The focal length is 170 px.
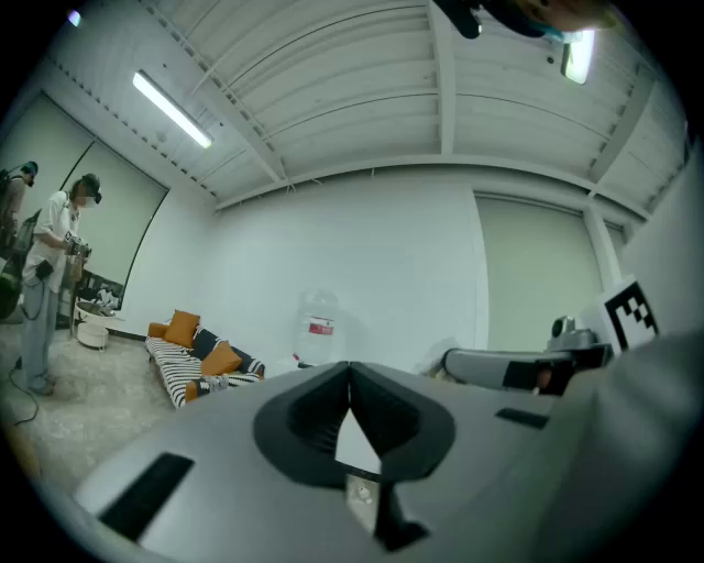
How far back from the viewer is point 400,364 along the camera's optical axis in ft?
3.261

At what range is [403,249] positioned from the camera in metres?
1.250

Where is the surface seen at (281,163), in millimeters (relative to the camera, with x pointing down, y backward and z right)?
(-1480, -1739, -882)

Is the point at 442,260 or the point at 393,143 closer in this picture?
the point at 442,260

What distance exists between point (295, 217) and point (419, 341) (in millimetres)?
1758

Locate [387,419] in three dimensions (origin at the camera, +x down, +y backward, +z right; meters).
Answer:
(0.069, -0.067, 0.018)

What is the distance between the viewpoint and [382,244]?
4.335ft

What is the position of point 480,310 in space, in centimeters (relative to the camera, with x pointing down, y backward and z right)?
(20.0, -93.5, 85.8)

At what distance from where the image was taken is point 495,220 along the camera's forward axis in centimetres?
112.9

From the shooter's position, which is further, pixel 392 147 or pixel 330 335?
pixel 392 147

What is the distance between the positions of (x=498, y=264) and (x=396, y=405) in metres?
1.474

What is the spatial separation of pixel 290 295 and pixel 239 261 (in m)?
1.068

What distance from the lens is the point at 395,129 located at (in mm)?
1210

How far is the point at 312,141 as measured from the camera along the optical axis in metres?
1.463

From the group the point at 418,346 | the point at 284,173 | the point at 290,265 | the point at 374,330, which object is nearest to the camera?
the point at 418,346

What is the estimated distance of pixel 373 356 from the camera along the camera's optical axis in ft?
3.489

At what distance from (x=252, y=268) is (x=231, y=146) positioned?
1.629 metres

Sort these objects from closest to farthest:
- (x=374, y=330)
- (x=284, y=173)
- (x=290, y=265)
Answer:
(x=374, y=330), (x=290, y=265), (x=284, y=173)

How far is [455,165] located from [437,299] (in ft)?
4.791

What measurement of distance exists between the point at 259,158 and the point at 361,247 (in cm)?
163.6

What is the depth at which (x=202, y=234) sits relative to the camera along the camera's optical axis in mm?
2359

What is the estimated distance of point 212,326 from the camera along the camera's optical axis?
170.1cm

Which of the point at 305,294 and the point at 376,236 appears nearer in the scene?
the point at 305,294
